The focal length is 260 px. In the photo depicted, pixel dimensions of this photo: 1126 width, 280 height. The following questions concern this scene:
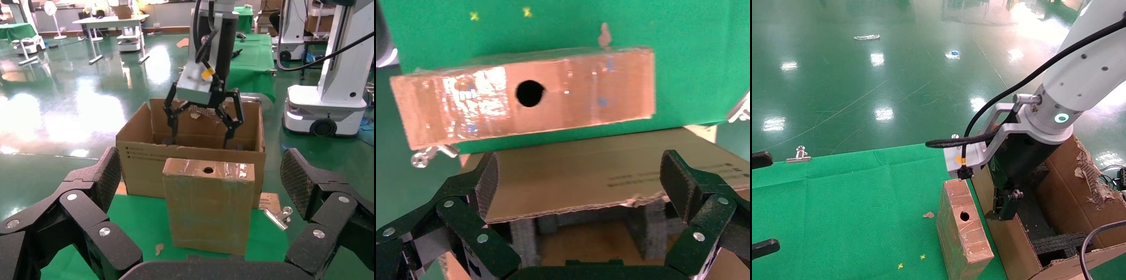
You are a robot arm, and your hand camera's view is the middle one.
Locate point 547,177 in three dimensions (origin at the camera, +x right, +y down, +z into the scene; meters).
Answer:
(-0.018, 0.047, 0.324)

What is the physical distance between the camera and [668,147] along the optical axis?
369mm

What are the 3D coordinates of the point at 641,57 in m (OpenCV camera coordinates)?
(0.051, -0.054, 0.168)

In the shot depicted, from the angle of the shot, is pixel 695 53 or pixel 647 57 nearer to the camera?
pixel 647 57

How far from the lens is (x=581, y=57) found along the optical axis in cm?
16.6

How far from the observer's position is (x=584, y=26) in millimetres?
366

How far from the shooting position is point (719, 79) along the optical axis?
402 millimetres

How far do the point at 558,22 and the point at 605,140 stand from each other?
7.49 inches

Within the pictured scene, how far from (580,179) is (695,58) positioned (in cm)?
26.0

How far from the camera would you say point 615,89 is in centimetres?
17.4

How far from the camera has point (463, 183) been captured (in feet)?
0.38

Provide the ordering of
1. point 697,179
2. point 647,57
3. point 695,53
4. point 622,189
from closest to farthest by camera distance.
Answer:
point 697,179
point 647,57
point 622,189
point 695,53

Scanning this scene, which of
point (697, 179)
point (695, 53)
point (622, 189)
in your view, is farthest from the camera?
point (695, 53)

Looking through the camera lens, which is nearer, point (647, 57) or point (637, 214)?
point (647, 57)

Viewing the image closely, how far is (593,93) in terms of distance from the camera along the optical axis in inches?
6.85

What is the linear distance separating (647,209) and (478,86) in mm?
390

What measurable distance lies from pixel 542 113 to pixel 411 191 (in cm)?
39.4

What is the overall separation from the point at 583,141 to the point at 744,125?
27.7 centimetres

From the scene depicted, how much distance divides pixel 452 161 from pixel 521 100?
1.028ft

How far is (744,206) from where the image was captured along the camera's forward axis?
3.89 inches

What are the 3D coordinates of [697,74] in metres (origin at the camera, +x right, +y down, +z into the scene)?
(0.208, -0.101, 0.398)

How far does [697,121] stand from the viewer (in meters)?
0.43

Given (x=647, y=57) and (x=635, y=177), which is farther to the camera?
(x=635, y=177)
